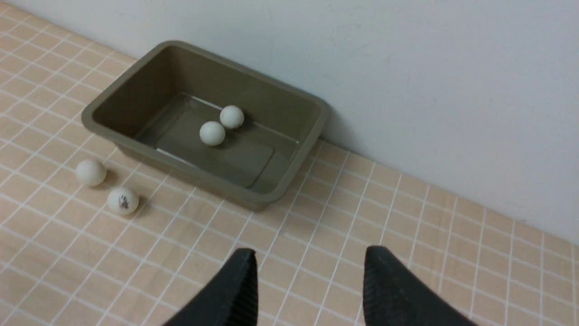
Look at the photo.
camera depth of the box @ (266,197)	52.3 centimeters
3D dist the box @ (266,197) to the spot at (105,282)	22.8 centimeters
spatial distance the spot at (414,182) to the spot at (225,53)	37.8 centimeters
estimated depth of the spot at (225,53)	67.5 centimeters
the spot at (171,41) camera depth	67.8 centimeters
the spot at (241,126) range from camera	70.9 centimeters
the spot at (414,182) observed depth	68.8 centimeters
